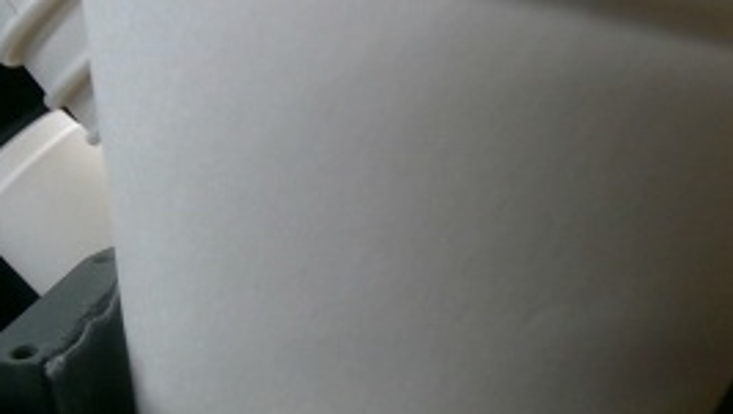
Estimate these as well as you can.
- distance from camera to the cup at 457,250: 5.0 centimeters
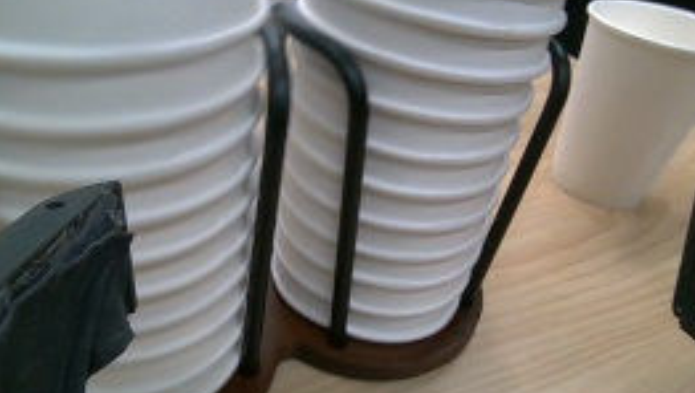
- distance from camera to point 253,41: 14.8 centimeters
